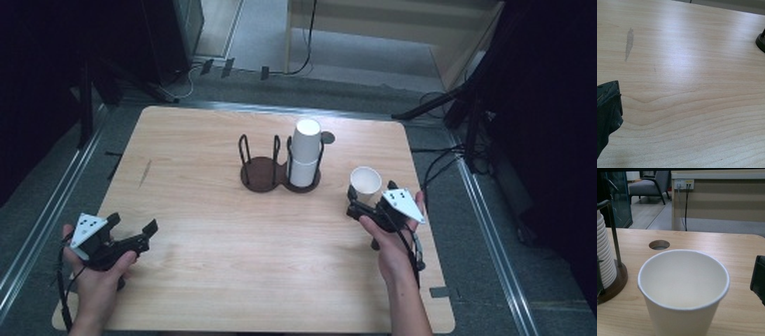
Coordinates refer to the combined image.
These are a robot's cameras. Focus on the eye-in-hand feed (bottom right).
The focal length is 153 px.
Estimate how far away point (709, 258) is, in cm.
14.5
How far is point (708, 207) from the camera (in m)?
1.38
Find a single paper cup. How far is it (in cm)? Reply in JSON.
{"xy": [683, 290], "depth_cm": 17.7}
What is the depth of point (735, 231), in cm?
199.0
